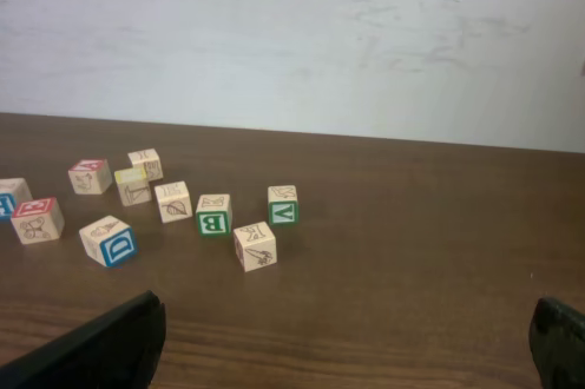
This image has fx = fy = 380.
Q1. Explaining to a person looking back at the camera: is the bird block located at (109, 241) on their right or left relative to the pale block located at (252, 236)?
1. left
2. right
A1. 2.

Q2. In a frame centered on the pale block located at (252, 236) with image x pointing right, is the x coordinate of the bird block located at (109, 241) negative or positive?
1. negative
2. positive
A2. 1.

